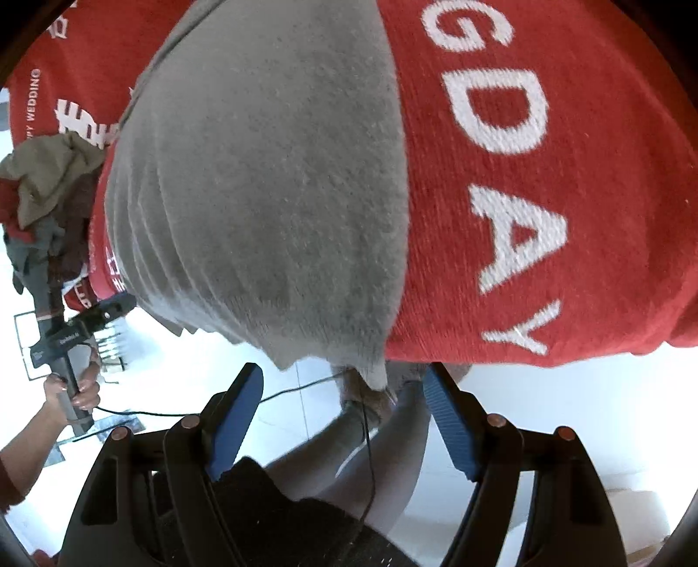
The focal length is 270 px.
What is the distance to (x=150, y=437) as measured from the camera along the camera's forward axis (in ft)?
0.20

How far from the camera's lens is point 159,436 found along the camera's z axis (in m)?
0.06

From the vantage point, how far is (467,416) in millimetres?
77

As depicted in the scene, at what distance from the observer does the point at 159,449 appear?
5.6 centimetres

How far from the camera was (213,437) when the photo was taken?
0.205 ft

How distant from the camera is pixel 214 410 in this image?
0.243 feet

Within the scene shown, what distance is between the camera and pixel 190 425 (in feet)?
0.21

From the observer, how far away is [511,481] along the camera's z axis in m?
0.05

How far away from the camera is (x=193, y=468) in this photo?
0.05m
